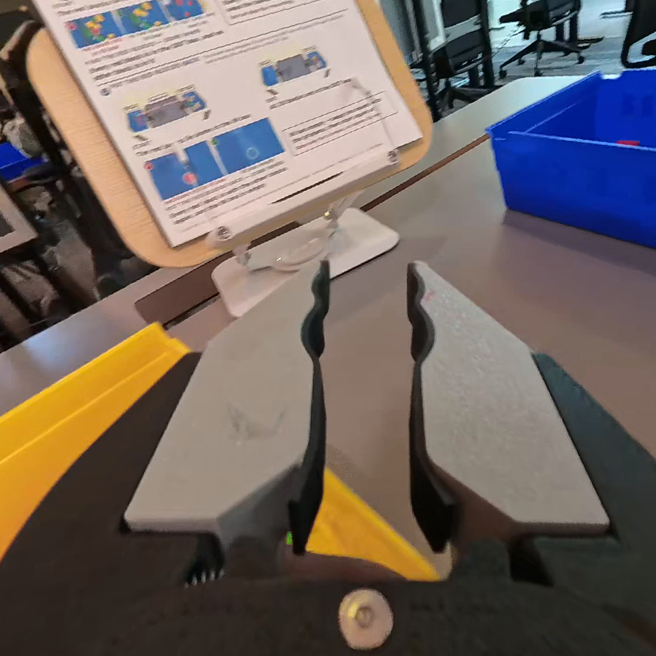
Is the point at (432, 455) out past 46 mm from the camera? Return a boolean. True
What's the depth of the blue box at (647, 187) in this frame? Report lengths in millimetres. 364 mm
Give the depth of the point at (84, 87) relative to the camera. Report lengths in millimetres. 401 mm
How far off is the point at (52, 446) from whoever took this picture? Report lengths in millimetres. 344 mm
What depth does the camera see the point at (280, 603) at? Report lengths in millimetres. 54 mm
Let me know the depth of the point at (101, 296). Report lengths in millimetres. 2270 mm
Depth ordering question: the point at (243, 575) in front of the point at (167, 309) relative to the camera? Return a boolean. True
Please compute the straight-line distance between the point at (280, 603) and the blue box at (647, 187). Report lengths in millimetres. 452 mm
